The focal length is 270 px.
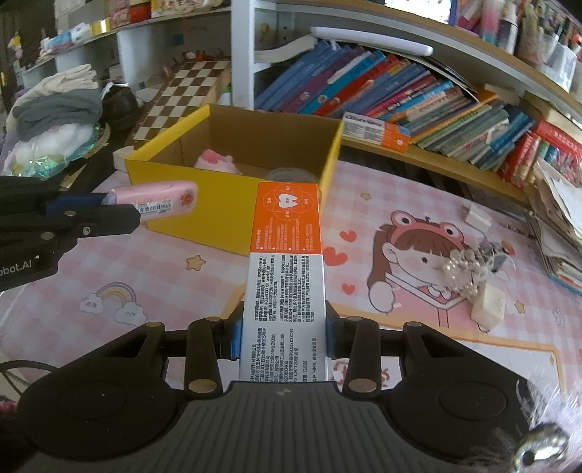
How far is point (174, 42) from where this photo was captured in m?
0.69

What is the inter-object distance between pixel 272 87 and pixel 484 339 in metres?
0.63

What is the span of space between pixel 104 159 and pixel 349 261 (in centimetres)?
51.6

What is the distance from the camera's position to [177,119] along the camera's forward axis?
0.48 meters

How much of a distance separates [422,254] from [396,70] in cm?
38.4

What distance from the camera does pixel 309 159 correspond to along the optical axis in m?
0.45

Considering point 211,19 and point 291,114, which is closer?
point 291,114

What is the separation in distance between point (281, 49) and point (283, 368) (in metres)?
0.56

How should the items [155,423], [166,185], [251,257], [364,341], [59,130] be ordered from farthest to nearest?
[59,130]
[166,185]
[251,257]
[364,341]
[155,423]

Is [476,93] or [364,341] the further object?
[476,93]

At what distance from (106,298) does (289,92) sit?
54.5 cm

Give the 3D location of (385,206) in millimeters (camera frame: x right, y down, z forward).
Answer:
(178, -62, 438)

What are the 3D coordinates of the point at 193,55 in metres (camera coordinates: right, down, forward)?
(-0.204, -0.435, 0.499)

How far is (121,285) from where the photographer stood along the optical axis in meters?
0.30

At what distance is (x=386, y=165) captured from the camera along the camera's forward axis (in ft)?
1.87

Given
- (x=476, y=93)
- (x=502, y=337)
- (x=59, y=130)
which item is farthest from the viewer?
(x=476, y=93)

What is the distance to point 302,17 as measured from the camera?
0.56 meters

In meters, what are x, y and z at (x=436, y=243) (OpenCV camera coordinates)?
(0.246, 0.002, 0.381)

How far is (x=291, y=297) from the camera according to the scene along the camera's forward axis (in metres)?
0.12

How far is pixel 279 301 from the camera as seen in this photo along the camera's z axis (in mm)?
120

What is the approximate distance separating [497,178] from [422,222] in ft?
1.05

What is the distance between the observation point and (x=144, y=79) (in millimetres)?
666

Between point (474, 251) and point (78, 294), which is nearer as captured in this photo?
point (78, 294)
